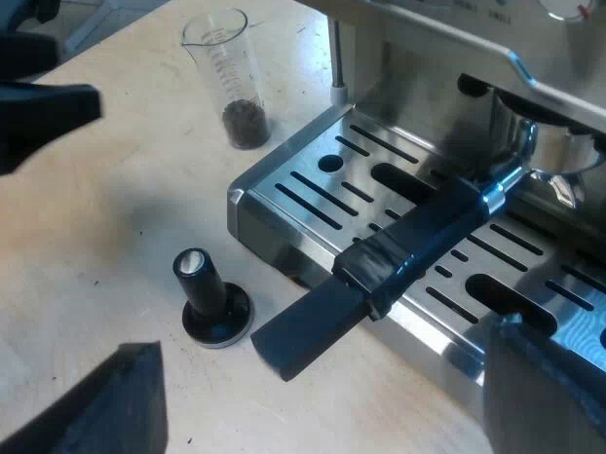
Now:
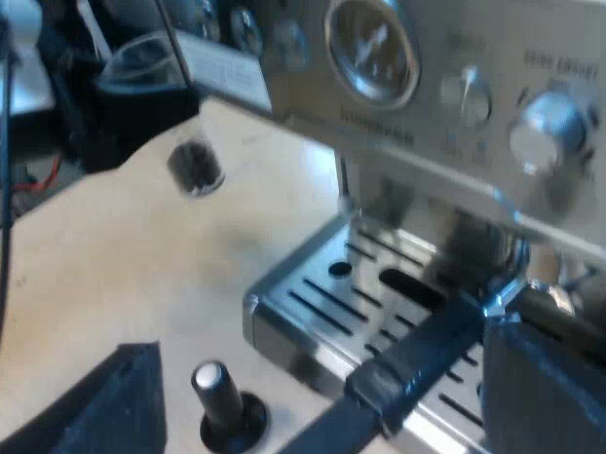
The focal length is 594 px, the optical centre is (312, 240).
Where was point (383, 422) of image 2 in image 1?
[371, 303]
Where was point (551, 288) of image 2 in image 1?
[554, 178]
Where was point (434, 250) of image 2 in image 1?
[429, 148]
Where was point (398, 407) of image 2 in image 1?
[388, 289]
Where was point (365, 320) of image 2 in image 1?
[355, 214]
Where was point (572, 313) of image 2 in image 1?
[572, 205]
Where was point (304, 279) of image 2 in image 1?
[292, 171]
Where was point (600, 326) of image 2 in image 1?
[594, 227]
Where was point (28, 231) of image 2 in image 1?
hidden
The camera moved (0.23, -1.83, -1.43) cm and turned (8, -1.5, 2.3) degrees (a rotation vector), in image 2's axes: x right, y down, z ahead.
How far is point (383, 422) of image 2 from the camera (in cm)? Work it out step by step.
Same point in image 1: (371, 303)
Lens distortion: small
With the camera's turn undone = (371, 303) rotated by (-8, 1.5, -2.3) degrees = (393, 386)
Shift in y = 386 − 422 = -36 px
Pixels from centre = 386 − 240 = 146 px
Depth = (focal length × move down − pixels from centre × move ahead) / shift = (594 × (-1.83) − 146 × (-1.43)) / (-36) = (-1087.02 − (-208.78)) / (-36) = -878.24 / (-36) = 24.4 cm
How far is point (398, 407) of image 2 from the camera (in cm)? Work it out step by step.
Same point in image 1: (388, 289)
Lens distortion: small
With the camera's turn undone = (388, 289) rotated by (-8, 1.5, -2.3) degrees = (409, 371)
Shift in y = 371 − 407 = -36 px
Pixels from centre = 371 − 240 = 131 px
Depth = (focal length × move down − pixels from centre × move ahead) / shift = (594 × (-1.83) − 131 × (-1.43)) / (-36) = (-1087.02 − (-187.33)) / (-36) = -899.69 / (-36) = 25.0 cm
